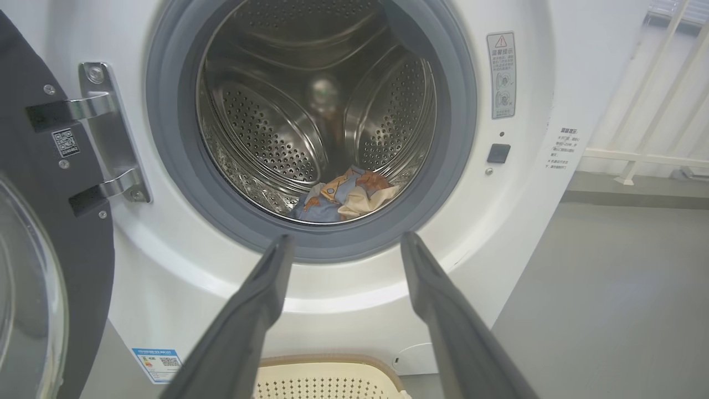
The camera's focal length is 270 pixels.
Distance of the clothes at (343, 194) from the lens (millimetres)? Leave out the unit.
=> 481
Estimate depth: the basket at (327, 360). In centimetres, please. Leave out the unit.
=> 39.9
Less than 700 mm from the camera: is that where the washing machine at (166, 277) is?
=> Yes.
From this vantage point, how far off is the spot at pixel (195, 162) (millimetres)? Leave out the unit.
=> 285
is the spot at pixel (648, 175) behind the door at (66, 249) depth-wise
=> Yes.
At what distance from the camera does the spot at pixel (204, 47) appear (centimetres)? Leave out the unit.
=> 23.7
